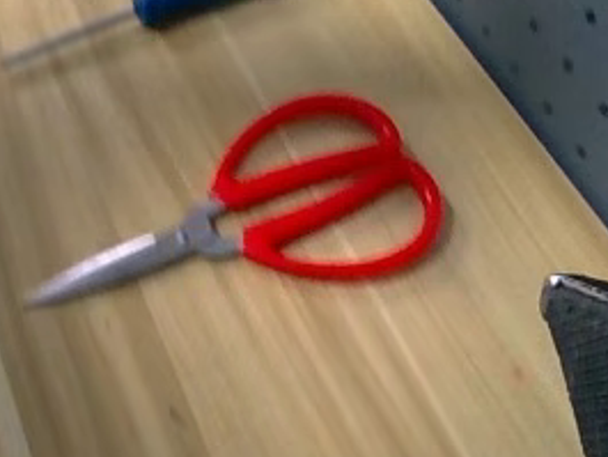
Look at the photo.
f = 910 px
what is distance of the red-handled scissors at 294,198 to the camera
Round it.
37 centimetres
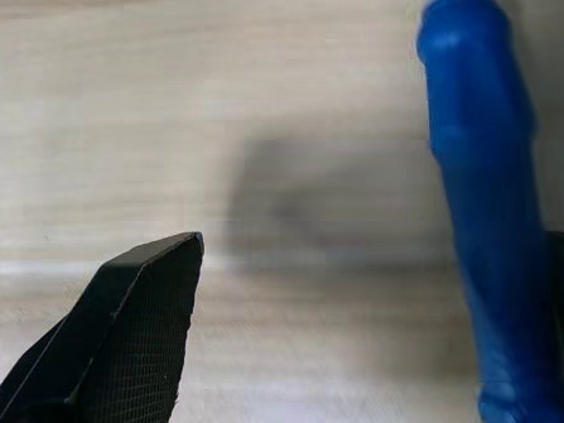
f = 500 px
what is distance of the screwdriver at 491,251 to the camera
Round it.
9 centimetres
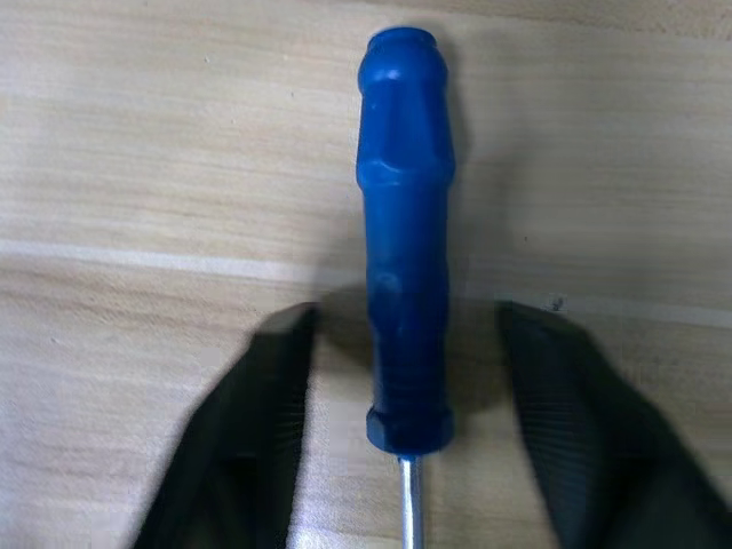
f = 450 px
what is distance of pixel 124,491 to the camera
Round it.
11 centimetres
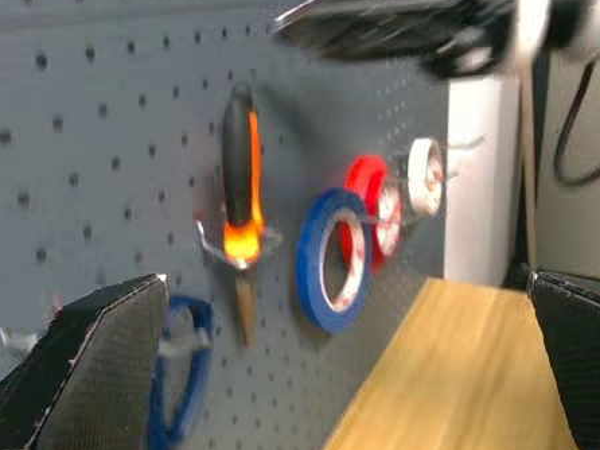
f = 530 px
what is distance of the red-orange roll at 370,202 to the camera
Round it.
48 centimetres
